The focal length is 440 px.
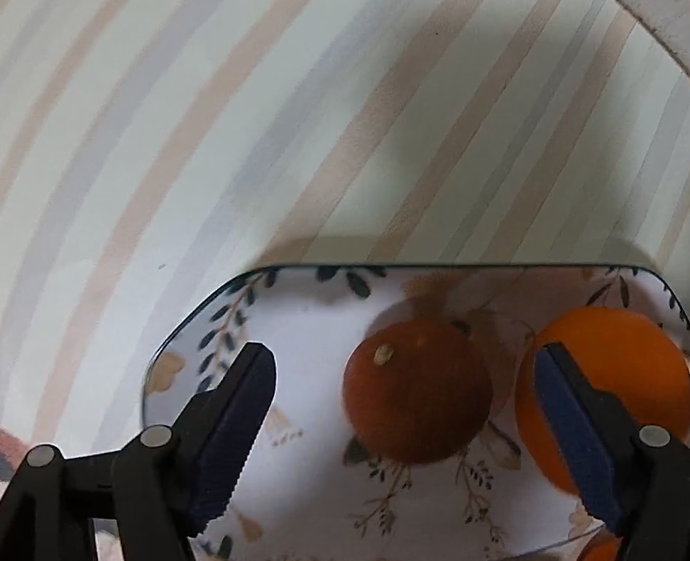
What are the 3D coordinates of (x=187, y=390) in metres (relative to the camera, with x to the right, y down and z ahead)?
(-0.066, 0.046, 0.169)

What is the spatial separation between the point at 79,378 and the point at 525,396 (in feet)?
0.665

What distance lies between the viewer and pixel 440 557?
18.7 cm

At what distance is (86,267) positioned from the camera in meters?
0.176

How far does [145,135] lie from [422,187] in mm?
126

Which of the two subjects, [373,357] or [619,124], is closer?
[373,357]

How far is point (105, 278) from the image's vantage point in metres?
0.178

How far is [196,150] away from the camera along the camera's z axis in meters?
0.174

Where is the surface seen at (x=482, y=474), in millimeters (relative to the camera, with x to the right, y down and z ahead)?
(66, 101, 200)

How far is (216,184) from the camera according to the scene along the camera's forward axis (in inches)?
6.97

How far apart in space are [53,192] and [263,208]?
106 millimetres

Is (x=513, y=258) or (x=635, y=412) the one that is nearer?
(x=635, y=412)

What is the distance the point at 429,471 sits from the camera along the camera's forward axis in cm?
19.6

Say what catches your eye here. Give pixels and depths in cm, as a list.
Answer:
- brown fruit (417, 390): 13.6 cm
- floral plate (229, 318): 16.5 cm

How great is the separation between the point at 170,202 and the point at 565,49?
207mm

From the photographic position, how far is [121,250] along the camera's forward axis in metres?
0.177

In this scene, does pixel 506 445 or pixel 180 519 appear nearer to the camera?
pixel 180 519

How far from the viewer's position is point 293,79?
0.569 feet
